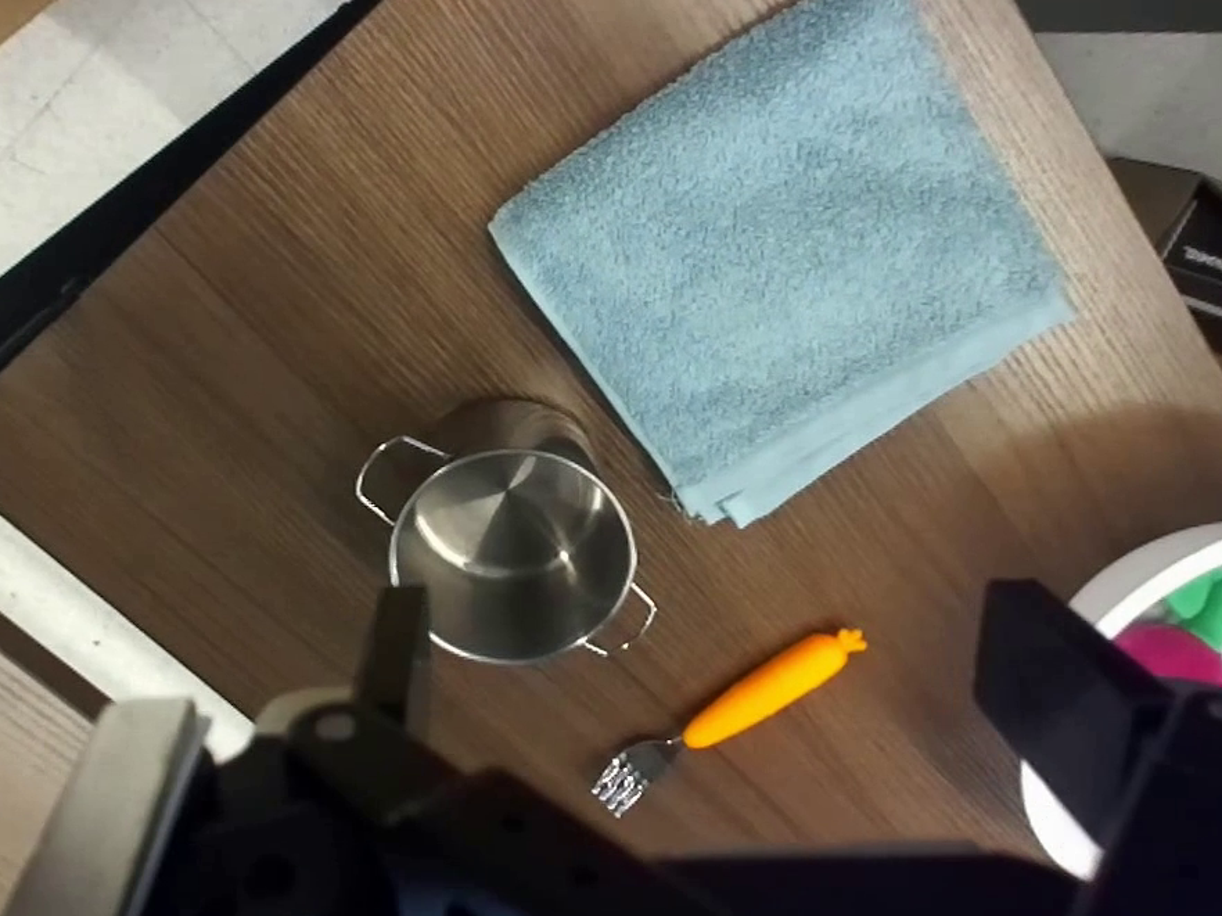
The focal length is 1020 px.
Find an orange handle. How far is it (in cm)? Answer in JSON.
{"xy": [812, 660], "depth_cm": 47.6}
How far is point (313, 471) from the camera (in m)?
0.436
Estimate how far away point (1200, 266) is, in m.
1.019
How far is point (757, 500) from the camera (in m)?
0.432
